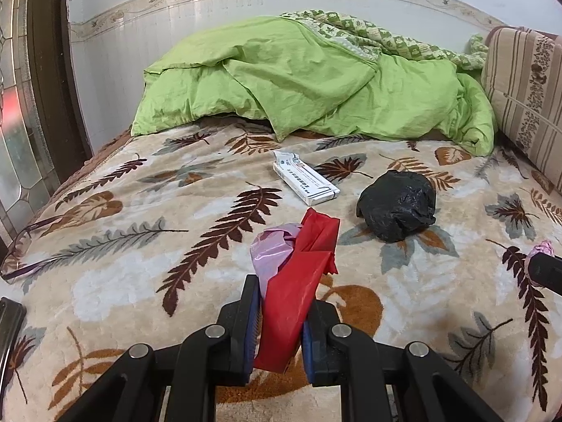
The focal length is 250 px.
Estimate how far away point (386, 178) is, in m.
0.302
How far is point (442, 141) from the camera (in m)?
0.580
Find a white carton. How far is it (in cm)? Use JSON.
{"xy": [306, 183], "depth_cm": 35.7}
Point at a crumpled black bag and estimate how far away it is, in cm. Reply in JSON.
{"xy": [398, 205], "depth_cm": 26.4}
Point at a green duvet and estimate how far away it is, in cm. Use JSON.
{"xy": [300, 78], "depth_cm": 51.3}
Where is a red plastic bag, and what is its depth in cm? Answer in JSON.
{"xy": [300, 280], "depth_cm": 9.3}
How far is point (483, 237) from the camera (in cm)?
26.3
